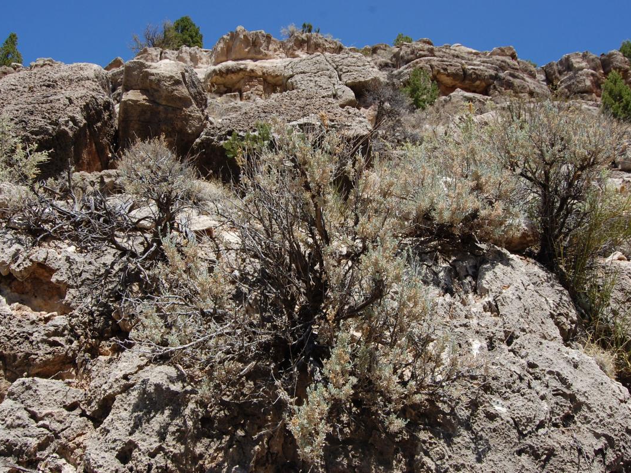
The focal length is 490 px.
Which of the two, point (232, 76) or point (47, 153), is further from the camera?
point (232, 76)

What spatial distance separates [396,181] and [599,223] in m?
2.11

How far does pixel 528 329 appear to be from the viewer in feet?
12.1

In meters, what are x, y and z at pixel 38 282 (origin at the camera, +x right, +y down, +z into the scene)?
(-2.21, 0.37, 3.95)

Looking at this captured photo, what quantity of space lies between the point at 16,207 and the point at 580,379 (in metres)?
4.65

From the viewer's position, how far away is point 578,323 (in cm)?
410

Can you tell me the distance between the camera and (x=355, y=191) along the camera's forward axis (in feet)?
12.4

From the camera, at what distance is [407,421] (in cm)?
271

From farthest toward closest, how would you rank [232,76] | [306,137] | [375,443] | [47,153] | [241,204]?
[232,76] → [47,153] → [241,204] → [306,137] → [375,443]

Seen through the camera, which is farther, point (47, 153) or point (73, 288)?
point (47, 153)

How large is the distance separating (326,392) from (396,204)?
210 centimetres

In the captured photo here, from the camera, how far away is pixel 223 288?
3.28 metres

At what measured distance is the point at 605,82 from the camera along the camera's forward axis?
50.7 feet

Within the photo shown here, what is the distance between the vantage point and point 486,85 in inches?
675

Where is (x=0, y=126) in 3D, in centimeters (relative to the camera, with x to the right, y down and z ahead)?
(-390, -136, 613)

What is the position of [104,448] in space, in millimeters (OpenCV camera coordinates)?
(-1253, 1260, 2942)

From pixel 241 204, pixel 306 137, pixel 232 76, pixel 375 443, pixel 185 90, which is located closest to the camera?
pixel 375 443

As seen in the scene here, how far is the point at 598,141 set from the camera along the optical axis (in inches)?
181

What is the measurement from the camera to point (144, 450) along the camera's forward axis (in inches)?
114

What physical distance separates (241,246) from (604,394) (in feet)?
9.15

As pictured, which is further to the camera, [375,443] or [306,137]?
[306,137]

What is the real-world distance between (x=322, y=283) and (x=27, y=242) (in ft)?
8.28

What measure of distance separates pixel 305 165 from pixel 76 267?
2133mm
